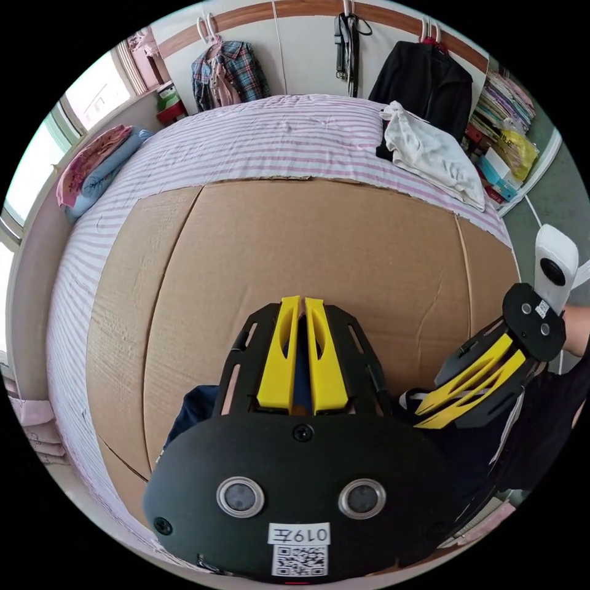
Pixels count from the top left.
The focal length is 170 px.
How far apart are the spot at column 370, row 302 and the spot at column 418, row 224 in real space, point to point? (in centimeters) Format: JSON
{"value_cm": 17.7}

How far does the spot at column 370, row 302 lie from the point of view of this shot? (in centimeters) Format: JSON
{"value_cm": 22.1}

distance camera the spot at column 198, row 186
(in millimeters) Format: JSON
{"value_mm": 314}

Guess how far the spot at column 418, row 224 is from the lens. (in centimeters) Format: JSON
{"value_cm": 24.3}

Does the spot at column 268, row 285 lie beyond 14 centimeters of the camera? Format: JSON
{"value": true}

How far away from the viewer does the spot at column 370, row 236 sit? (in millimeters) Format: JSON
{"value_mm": 243}

